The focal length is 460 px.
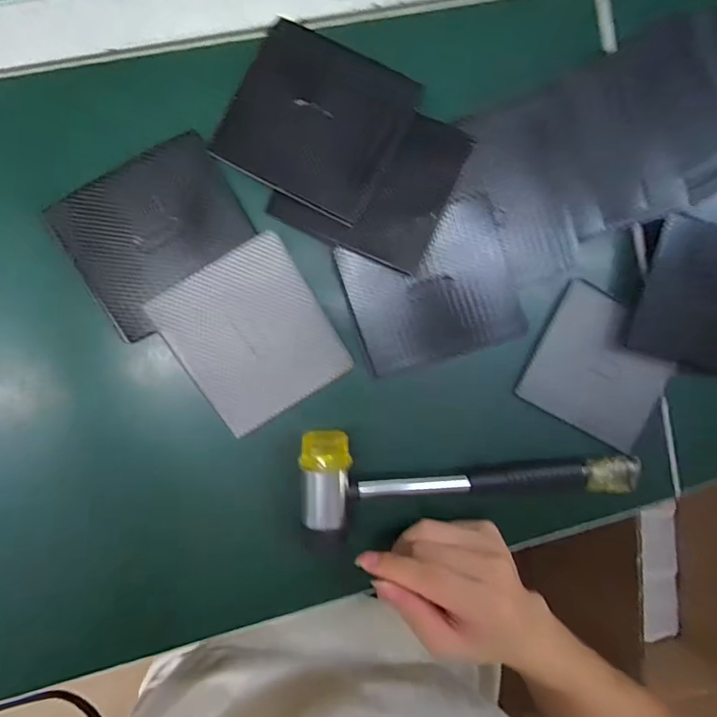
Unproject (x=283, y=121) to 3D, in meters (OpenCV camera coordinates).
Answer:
(-0.050, -0.159, 0.310)

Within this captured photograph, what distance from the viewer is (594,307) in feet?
1.13

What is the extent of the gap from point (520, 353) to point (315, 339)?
0.499 ft

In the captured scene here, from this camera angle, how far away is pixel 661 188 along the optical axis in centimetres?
31.2

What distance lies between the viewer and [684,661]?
0.94 m

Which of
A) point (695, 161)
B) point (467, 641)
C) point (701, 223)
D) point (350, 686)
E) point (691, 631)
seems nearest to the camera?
point (467, 641)

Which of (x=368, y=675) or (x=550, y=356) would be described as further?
(x=368, y=675)

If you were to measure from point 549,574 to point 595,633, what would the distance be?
87 mm

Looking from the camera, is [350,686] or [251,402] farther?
[350,686]

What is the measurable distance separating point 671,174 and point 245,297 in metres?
0.30

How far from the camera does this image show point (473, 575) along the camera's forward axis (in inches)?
11.26

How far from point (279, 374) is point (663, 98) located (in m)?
0.32

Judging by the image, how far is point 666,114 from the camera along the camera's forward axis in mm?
310

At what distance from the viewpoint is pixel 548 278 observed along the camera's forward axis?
33.8 centimetres

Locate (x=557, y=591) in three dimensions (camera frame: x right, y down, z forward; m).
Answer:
(0.290, 0.341, 0.676)

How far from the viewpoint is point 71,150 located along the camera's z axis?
12.22 inches

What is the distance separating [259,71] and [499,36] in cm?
16.8

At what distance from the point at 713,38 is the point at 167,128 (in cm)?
37.8

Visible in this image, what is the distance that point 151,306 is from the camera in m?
0.30

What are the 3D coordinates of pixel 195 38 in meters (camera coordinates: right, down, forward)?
(-0.107, -0.209, 0.302)

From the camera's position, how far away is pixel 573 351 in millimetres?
355

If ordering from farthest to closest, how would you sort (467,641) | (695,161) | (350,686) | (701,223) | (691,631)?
(691,631) → (701,223) → (350,686) → (695,161) → (467,641)
